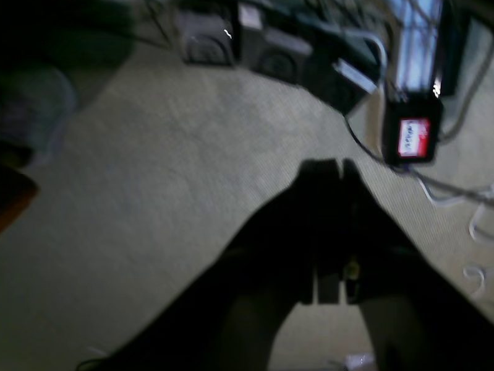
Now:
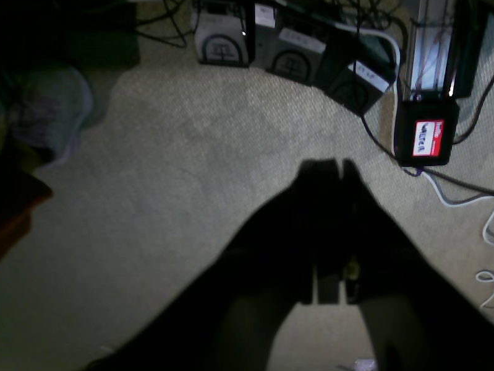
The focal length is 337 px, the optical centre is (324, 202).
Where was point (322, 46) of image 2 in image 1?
[308, 47]
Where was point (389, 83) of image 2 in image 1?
[375, 84]
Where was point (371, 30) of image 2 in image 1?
[357, 31]
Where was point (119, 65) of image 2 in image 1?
[102, 65]
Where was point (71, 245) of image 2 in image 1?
[57, 245]
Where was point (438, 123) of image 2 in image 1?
[422, 121]
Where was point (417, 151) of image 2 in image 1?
[403, 149]
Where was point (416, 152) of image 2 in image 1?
[402, 150]
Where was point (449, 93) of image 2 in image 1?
[436, 94]
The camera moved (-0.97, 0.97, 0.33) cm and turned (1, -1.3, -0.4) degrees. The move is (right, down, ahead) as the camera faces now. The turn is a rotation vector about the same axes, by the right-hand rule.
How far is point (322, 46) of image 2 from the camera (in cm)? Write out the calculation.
Match in image 1: (308, 47)
Lens distortion: small
With the camera's turn undone = (308, 47) rotated by (-1, 1.3, 0.4) degrees = (317, 54)
Shift in y = 54 - 46 = 8 px, too small to triangulate
Depth ~ 56.1 cm
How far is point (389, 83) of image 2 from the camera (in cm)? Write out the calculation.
Match in image 1: (375, 84)
Lens distortion: small
With the camera's turn undone = (375, 84) rotated by (-1, 1.3, 0.4) degrees = (383, 91)
Shift in y = 91 - 83 = 8 px, too small to triangulate
Depth ~ 59.8 cm
